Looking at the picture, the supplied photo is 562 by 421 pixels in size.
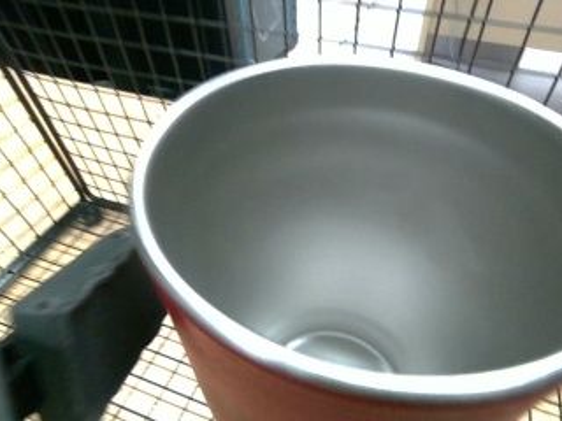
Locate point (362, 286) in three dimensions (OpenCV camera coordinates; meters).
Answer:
(0.026, 0.025, 0.121)

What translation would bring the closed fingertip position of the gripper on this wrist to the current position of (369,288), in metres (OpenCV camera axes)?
(0.009, 0.016, 0.009)

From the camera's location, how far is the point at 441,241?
0.103 meters

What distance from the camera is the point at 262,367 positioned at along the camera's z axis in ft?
0.134

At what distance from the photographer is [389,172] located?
0.359ft

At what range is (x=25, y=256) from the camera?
23.9cm

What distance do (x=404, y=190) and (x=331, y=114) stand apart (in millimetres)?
30

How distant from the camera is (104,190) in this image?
10.72 inches

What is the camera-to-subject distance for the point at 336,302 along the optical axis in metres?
0.124

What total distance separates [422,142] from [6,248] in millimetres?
254

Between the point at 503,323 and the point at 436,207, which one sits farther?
the point at 436,207

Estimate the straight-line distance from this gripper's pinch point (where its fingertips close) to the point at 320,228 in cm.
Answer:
1.1

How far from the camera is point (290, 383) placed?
0.040 meters

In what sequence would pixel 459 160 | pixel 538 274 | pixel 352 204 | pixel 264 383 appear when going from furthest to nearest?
pixel 352 204 → pixel 459 160 → pixel 538 274 → pixel 264 383

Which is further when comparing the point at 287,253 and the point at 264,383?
the point at 287,253

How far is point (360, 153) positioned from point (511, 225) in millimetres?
45

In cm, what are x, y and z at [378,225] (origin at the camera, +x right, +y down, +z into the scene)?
(3.0, 0.5, 11.5)

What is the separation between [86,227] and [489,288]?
24.0 cm

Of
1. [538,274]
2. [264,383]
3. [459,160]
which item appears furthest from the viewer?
[459,160]

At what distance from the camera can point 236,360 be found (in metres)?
0.044

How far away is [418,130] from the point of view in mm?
100

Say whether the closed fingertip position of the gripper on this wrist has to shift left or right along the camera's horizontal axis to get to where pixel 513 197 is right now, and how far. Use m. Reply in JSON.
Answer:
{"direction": "right", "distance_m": 0.035}

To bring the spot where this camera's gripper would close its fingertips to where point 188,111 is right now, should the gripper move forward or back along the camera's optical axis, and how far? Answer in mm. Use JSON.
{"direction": "back", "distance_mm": 31}

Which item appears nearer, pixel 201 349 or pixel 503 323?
pixel 201 349

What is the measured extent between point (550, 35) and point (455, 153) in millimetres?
1426

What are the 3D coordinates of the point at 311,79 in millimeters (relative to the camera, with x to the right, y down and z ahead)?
(8, -34, 98)

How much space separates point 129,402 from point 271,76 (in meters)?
0.156
